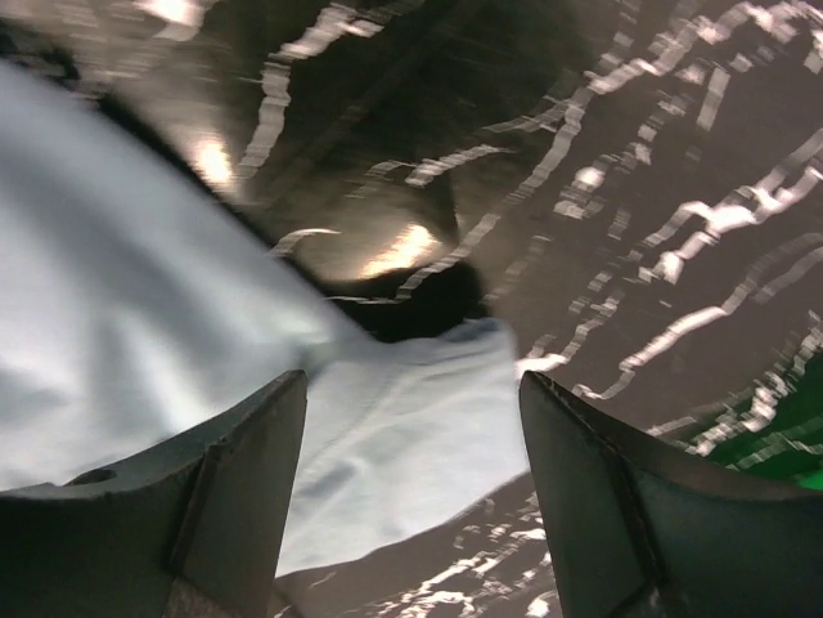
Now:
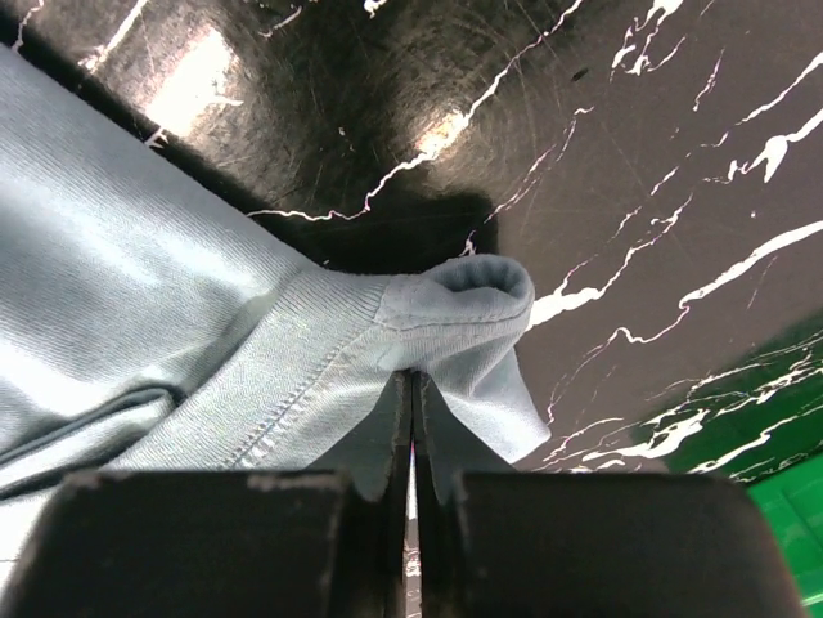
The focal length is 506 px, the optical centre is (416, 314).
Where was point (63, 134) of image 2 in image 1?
[233, 250]
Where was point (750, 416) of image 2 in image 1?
hidden
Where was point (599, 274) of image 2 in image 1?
[560, 344]
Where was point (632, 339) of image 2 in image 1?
[591, 394]
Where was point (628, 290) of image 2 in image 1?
[585, 357]
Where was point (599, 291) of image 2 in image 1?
[564, 357]
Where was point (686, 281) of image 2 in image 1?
[624, 349]
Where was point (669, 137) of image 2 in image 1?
[596, 252]
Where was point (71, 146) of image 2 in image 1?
[236, 257]
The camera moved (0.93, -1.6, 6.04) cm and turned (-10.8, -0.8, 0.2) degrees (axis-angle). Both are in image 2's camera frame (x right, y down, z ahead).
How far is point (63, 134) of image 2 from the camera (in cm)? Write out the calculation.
Match in image 1: (233, 250)
Lens distortion: small
Without the rotation = (233, 250) rotated by (10.8, 0.8, -0.2) degrees = (233, 151)
Disparity in x = 233 - 63 = 170 px
Pixels from centre = 233 - 416 = -183 px
Depth = (focal length * move right - pixels from centre * move ahead) / disparity = (506 * 0.93 - (-183) * 6.04) / 170 = (470.58 - (-1105.32)) / 170 = 1575.9 / 170 = 9.3 cm
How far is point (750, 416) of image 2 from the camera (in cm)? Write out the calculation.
Match in image 1: hidden, so can't triangulate
Estimated depth ≈ 23.5 cm
